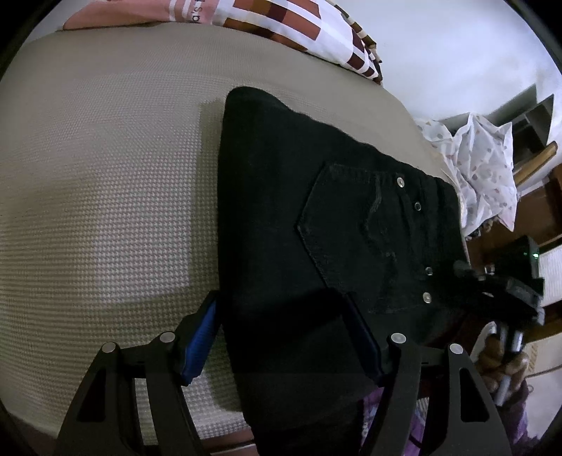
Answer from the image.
which of the spot at pixel (x=268, y=390) and the spot at pixel (x=139, y=109) does the camera see from farther away
The spot at pixel (x=139, y=109).
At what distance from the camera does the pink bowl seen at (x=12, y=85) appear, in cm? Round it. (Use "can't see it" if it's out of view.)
can't see it
